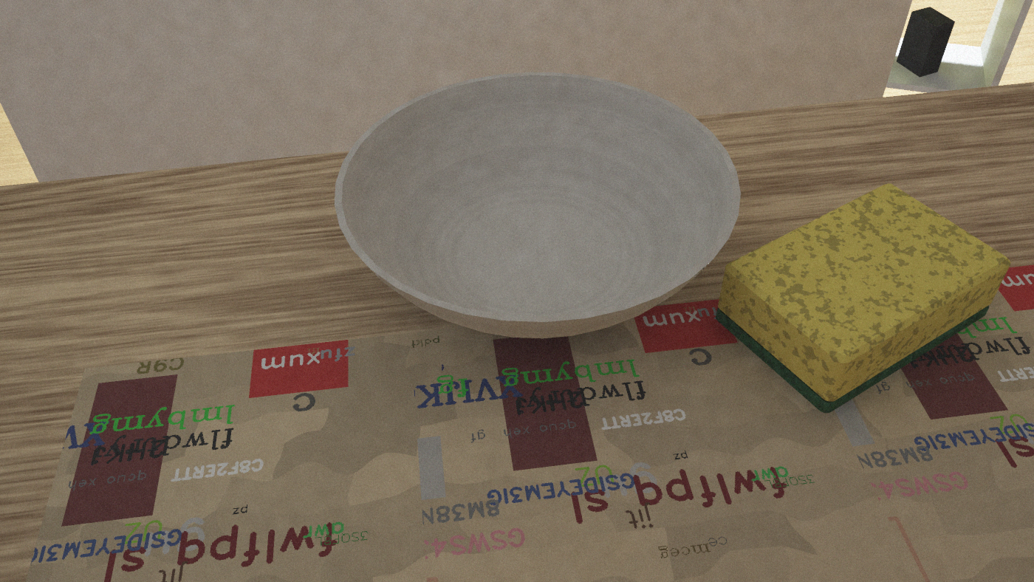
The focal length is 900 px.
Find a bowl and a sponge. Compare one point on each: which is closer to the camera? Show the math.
Bowl: at (537, 202), depth ≈ 43.5 cm
Sponge: at (858, 294), depth ≈ 34.7 cm
Comparison: 34.7 < 43.5
Answer: sponge
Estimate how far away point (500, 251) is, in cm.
41.1
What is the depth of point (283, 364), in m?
0.37
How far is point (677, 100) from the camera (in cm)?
81.5
